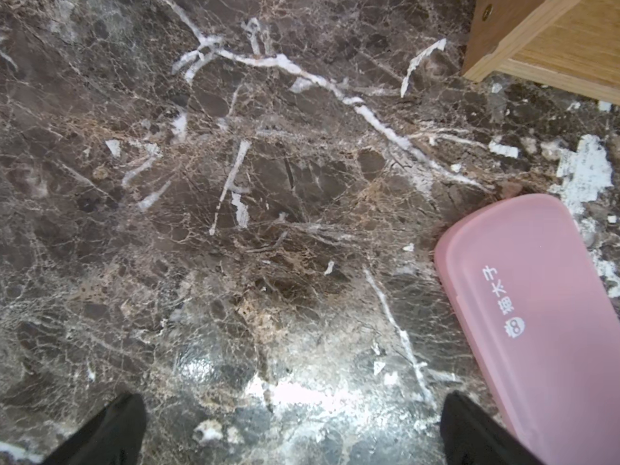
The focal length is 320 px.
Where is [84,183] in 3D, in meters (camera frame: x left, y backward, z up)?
(0.131, -0.177, 0.027)

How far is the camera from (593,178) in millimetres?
202

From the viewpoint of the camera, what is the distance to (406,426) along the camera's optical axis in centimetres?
19.0

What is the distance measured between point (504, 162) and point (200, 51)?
0.191 metres

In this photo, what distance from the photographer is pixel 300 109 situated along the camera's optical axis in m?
0.188

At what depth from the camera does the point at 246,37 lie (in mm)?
186

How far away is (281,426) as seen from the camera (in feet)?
0.603

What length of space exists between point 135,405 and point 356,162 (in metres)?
0.153

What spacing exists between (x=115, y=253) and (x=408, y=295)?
172mm

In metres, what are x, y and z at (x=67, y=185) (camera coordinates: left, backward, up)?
(0.141, -0.176, 0.026)

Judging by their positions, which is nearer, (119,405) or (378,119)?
(119,405)

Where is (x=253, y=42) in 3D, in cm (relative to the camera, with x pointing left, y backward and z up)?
(3.4, -18.7, 10.6)

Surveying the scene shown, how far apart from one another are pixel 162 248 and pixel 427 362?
0.167 meters

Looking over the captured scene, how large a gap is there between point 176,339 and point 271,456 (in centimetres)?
8.3

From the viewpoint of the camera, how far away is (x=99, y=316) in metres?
0.176

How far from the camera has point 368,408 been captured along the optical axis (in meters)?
0.188

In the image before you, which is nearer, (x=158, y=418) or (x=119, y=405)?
(x=119, y=405)

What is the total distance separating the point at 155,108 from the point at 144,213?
0.190 feet

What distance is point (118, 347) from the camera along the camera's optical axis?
0.580 feet

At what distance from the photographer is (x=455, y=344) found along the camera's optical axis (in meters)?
0.193

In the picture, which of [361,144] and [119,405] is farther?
[361,144]
